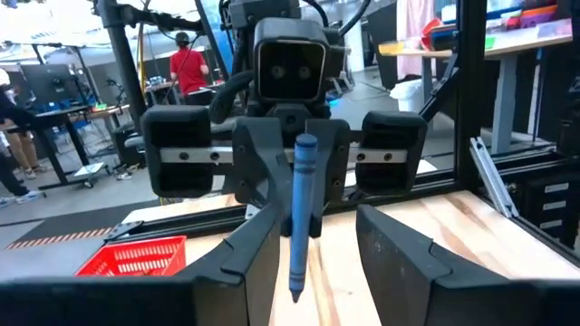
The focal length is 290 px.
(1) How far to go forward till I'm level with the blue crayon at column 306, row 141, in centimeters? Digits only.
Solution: 1.3
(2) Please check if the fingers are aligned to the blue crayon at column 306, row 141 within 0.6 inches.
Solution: no
